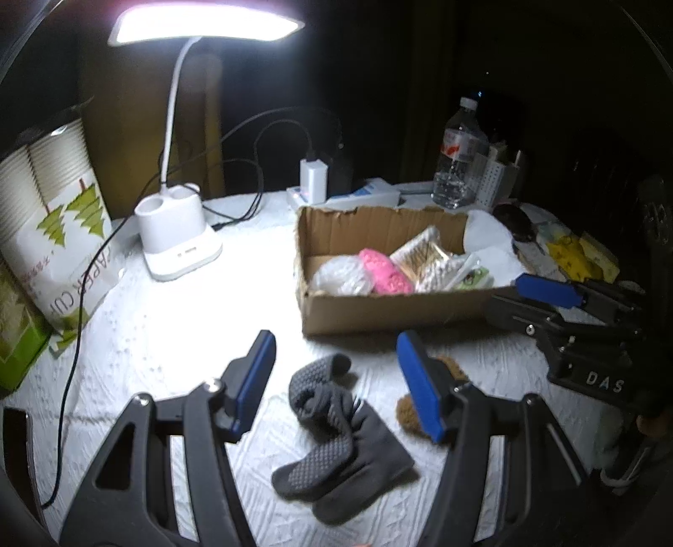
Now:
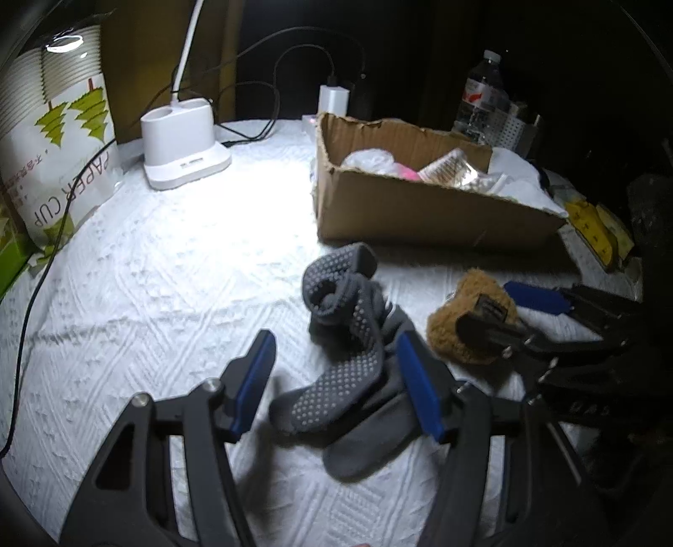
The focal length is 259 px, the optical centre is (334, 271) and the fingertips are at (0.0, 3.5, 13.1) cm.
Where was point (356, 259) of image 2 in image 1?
[329, 370]
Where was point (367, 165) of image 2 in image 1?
[338, 276]
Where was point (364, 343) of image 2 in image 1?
[339, 429]
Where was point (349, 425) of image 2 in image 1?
[331, 487]
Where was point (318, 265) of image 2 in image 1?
[300, 377]
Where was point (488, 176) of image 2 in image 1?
[460, 253]
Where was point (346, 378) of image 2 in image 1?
[326, 455]
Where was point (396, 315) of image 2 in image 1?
[362, 410]
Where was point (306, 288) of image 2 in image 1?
[291, 397]
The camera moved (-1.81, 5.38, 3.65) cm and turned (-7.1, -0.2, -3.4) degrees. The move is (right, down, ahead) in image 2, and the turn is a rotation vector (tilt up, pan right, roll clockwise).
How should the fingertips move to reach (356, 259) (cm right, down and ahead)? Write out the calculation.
Same point in image 1: (329, 370)
Lens distortion: too large to triangulate
Depth ≈ 14.2 cm
Right of the camera = (x - centre x) · depth / focal length = (356 - 334) · 14.2 / 259 = 1.2 cm
Down from the camera = (y - centre y) · depth / focal length = (259 - 271) · 14.2 / 259 = -0.7 cm
From the fingertips = (right, down, depth) - fingertips = (1.2, -0.7, 14.2) - (0.0, 3.5, 13.1) = (1.2, -4.2, 1.1) cm
Would the fingertips close on that exact spot? no
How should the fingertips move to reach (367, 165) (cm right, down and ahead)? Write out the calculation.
Same point in image 1: (338, 276)
Lens distortion: too large to triangulate
Depth ≈ 17.2 cm
Right of the camera ≈ 2.3 cm
Down from the camera ≈ -7.6 cm
From the fingertips = (right, down, depth) - fingertips = (2.3, -7.6, 17.2) - (0.0, 3.5, 13.1) = (2.3, -11.1, 4.1) cm
Would the fingertips close on that exact spot? no
